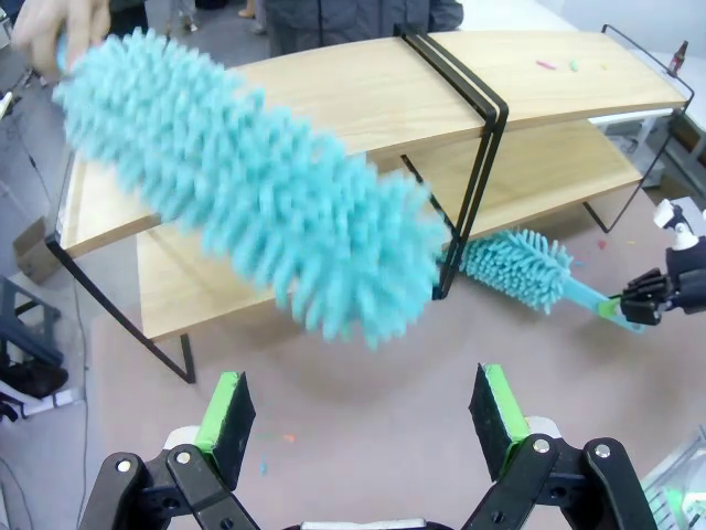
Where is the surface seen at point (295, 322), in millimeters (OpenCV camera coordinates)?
(-90, 80, 614)

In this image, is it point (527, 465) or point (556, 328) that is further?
point (556, 328)

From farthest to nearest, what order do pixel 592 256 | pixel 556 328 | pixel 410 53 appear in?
pixel 592 256
pixel 556 328
pixel 410 53

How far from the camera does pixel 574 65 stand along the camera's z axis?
0.42 meters

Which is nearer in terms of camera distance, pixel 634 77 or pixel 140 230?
pixel 140 230

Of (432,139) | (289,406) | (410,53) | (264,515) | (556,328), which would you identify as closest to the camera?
(432,139)

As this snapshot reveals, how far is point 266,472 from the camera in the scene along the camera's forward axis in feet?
1.63

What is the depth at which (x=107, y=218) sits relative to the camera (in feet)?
0.97

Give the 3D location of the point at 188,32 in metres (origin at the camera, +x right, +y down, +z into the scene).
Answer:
(-1.275, -1.842, 2.537)

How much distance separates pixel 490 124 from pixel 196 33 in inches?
119.50

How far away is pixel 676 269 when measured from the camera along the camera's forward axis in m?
0.38

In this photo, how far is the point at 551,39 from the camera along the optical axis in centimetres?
46.2

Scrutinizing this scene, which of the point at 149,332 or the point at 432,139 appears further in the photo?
the point at 149,332

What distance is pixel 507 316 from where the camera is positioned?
611 mm

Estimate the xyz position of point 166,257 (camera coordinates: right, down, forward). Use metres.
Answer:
(-0.246, -0.017, 0.489)

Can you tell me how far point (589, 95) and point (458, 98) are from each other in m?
0.18

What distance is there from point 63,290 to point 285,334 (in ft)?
5.07

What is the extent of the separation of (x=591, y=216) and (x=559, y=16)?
1.22 m

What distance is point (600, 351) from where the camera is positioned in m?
0.57

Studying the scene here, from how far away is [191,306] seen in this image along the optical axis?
45.2 cm

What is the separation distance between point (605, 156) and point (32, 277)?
2.19 meters

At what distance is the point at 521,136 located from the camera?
605 mm

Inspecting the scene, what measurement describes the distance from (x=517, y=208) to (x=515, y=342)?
212mm
